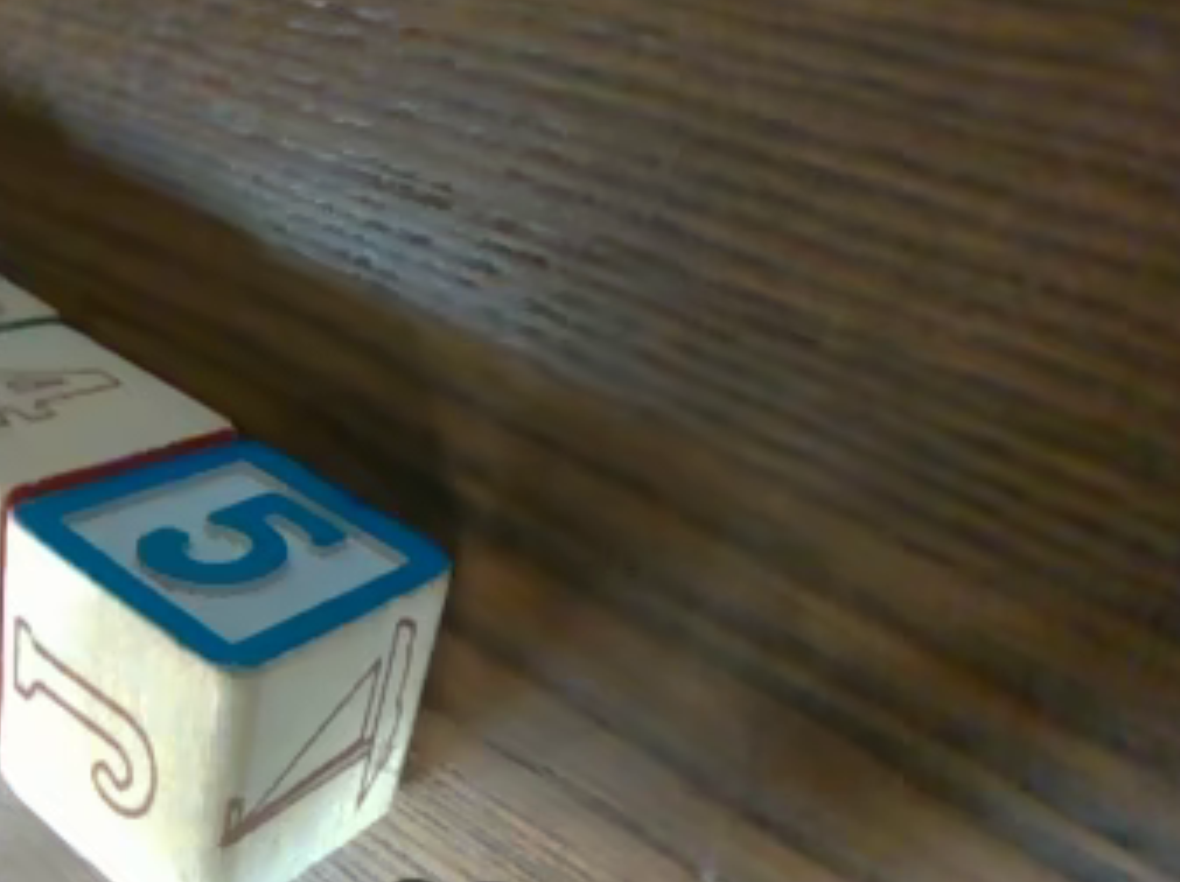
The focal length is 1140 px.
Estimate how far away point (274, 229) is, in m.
0.113
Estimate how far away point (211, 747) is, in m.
0.089
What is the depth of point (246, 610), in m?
0.093
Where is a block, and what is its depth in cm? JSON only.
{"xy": [225, 600], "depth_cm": 9.4}
